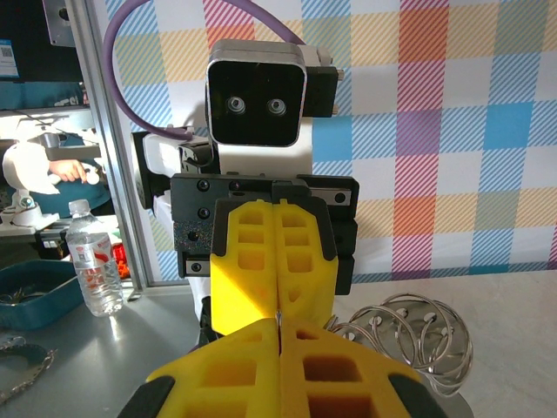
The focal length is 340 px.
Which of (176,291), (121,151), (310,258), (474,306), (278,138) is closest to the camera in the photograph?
(310,258)

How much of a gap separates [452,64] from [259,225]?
653mm

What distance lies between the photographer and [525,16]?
60.1 cm

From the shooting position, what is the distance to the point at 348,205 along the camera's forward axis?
195mm

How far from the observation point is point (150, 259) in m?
0.757

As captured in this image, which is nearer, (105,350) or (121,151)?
(105,350)

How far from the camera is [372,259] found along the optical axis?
2.491 feet

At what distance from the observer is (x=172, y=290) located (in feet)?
2.446

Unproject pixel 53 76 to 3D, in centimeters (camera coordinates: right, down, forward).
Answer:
(-47.7, -28.9, 73.1)

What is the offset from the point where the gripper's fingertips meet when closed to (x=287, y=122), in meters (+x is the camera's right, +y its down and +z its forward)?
(0.005, -0.076, 0.067)

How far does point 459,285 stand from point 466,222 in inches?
5.64

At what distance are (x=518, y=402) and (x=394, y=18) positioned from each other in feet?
2.013

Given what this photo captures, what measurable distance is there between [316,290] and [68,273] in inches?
31.81

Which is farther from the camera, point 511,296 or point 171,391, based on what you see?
point 511,296

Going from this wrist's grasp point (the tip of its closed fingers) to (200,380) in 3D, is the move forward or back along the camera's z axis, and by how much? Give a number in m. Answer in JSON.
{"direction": "back", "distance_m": 0.028}

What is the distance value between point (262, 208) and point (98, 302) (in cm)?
63.2

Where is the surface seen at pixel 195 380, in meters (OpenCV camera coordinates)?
(-0.015, 0.032, 0.063)

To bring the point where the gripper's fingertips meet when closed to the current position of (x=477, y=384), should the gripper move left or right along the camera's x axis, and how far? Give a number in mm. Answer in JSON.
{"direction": "right", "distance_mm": 269}

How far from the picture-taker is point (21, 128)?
2.708ft

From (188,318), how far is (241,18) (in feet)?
1.832

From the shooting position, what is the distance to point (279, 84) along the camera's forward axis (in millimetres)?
147

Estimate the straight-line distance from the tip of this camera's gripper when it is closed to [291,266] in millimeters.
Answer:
39

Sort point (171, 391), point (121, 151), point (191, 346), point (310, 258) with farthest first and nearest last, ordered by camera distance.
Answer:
point (121, 151) → point (191, 346) → point (310, 258) → point (171, 391)

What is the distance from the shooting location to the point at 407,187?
27.75 inches

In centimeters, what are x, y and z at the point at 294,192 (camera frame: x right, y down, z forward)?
(1.0, -0.9, 16.9)

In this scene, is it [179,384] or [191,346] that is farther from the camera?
[191,346]

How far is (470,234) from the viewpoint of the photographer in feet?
2.425
